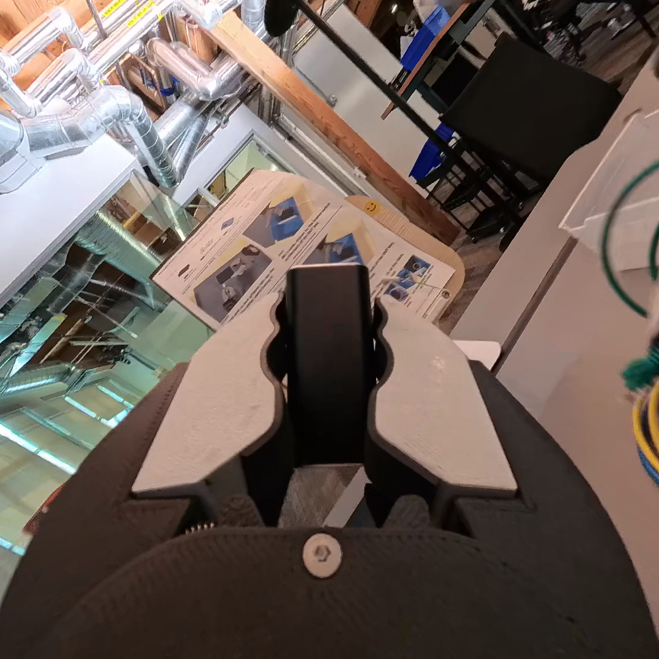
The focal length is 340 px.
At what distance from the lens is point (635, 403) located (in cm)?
29.2

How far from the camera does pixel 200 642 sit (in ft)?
0.14

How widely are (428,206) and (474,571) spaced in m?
3.39

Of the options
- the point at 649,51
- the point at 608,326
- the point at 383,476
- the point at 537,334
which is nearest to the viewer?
the point at 383,476

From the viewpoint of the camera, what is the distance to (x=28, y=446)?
4.50 metres

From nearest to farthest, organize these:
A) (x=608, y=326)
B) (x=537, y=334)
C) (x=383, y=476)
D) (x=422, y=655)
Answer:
(x=422, y=655) < (x=383, y=476) < (x=608, y=326) < (x=537, y=334)

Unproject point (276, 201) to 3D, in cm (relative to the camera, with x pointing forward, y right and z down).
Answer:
(55.0, -8.5, -21.2)

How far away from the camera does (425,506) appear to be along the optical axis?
60 millimetres

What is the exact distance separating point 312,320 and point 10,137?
2.92 meters

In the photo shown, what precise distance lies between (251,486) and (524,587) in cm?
4.9

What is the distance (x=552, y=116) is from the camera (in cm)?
94.3

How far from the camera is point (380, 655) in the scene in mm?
42

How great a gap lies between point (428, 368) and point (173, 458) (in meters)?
0.06

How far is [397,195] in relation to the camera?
303.5cm

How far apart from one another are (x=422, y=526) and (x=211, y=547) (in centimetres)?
3.4

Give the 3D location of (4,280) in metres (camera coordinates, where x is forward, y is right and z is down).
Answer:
(2.281, -2.175, -0.335)

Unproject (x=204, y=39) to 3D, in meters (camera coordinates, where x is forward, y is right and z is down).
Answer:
(2.980, -1.118, -2.624)

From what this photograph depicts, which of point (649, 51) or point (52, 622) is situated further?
point (649, 51)

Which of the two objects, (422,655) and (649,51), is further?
(649,51)

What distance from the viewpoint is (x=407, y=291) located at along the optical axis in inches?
19.37

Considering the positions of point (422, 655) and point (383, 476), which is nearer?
point (422, 655)

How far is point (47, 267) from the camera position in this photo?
303.3 centimetres

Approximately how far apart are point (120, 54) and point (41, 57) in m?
0.59
